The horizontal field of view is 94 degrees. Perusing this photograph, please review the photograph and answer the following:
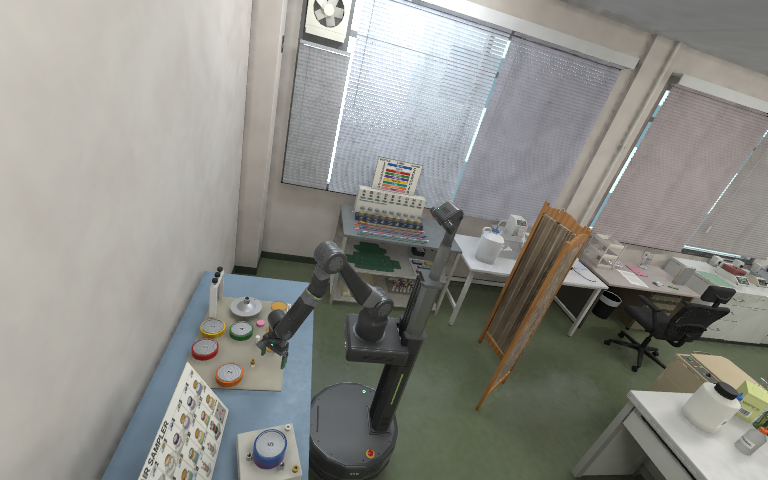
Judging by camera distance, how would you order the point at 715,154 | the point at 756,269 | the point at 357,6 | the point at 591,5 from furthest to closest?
the point at 357,6
the point at 756,269
the point at 715,154
the point at 591,5

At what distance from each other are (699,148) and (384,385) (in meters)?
4.190

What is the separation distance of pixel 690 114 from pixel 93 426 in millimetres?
5005

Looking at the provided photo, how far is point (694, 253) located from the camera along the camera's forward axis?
467.8cm

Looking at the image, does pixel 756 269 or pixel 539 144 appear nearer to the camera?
pixel 539 144

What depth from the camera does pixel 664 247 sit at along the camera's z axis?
14.505 feet

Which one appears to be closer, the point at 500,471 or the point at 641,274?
the point at 500,471

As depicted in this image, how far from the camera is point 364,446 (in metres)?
1.993

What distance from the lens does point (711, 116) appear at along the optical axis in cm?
365.4

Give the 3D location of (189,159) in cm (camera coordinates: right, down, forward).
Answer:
(-86.9, -36.0, 161.2)

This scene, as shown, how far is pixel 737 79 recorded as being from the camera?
11.750 feet

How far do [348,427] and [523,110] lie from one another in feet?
9.822

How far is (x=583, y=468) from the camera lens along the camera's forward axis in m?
2.370

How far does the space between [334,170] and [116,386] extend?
2.460 meters

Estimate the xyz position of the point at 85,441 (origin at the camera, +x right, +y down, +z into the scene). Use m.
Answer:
(-0.866, 0.584, 1.046)

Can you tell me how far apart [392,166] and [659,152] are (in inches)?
111.46

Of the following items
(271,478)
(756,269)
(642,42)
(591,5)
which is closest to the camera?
(271,478)

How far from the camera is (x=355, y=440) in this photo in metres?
2.010

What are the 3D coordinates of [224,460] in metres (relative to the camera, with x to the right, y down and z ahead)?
(-0.568, 0.786, 1.286)

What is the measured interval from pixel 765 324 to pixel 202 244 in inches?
248.13

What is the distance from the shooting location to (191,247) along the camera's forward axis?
185.6 centimetres

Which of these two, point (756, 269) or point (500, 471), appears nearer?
point (500, 471)

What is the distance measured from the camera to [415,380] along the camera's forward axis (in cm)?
282.4
